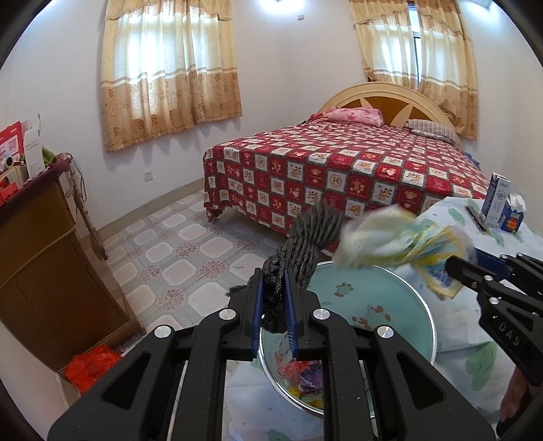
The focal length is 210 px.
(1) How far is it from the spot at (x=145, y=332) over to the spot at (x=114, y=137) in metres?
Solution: It's about 1.45m.
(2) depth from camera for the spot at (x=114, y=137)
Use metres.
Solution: I'd say 1.22m.
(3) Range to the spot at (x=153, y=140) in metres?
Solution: Depth: 1.58m.
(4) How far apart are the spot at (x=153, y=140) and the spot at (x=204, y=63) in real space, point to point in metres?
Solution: Estimated: 0.94m.
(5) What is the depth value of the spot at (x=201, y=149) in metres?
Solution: About 2.03m from the camera.
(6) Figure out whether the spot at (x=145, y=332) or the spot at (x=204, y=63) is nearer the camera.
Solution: Should be the spot at (x=145, y=332).
